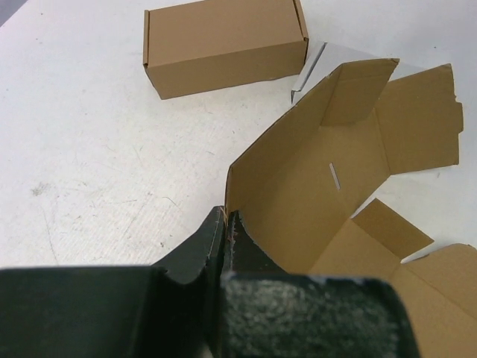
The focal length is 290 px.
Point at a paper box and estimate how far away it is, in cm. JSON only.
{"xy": [320, 171], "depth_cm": 22.5}
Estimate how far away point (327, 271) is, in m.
0.25
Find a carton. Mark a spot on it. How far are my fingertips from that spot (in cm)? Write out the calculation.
Where the fingertips would meet: pixel (227, 216), depth ~ 14.9 cm
Carton: pixel (224, 45), depth ~ 31.6 cm
Forward = object depth - fingertip depth = 31.6 - 14.9 = 16.7 cm
Right of the fingertips ~ -0.8 cm
Down from the fingertips ~ -16.6 cm
Distance = sqrt(forward**2 + right**2 + down**2) = sqrt(16.7**2 + (-0.8)**2 + (-16.6)**2) = 23.6 cm
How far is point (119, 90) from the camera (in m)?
0.38
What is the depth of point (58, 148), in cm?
35.7
